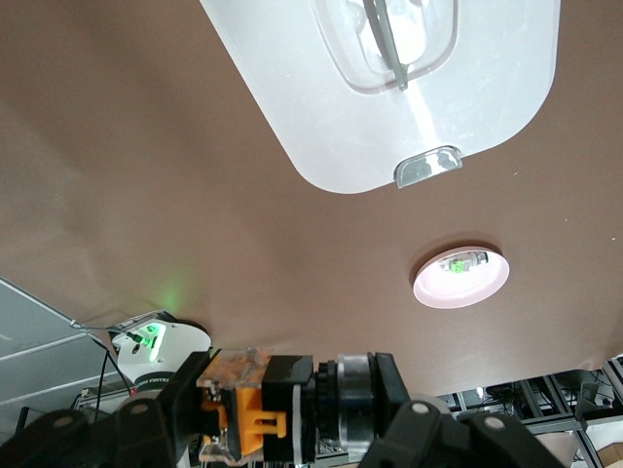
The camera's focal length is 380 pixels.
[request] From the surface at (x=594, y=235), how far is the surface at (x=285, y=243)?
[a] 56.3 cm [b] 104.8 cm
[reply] [a]
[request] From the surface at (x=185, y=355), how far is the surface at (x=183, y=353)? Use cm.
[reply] 0.7 cm
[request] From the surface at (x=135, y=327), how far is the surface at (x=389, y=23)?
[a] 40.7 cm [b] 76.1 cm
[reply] [b]
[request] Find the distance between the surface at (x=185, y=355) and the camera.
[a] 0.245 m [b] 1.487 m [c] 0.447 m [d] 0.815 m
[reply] [d]
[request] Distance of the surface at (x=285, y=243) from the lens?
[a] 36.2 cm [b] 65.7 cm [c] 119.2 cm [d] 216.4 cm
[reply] [b]
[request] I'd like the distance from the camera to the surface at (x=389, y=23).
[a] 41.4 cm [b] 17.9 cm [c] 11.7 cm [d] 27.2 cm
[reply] [d]
